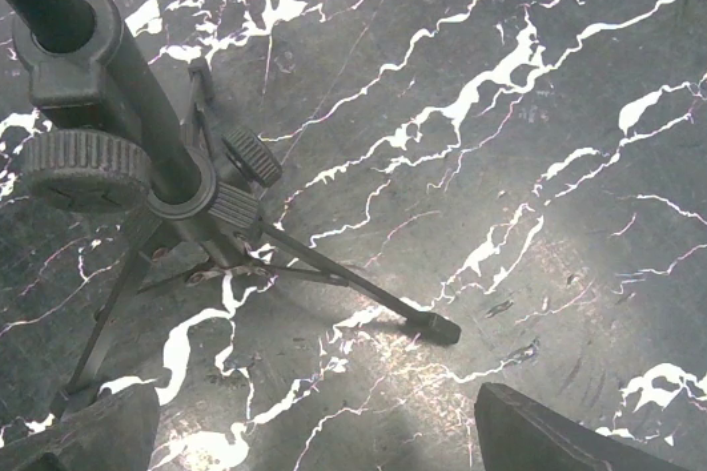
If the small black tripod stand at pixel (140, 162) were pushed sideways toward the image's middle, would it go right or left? right
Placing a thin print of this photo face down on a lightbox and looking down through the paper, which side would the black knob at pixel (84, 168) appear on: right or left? right
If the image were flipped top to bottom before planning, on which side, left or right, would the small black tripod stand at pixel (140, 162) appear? left
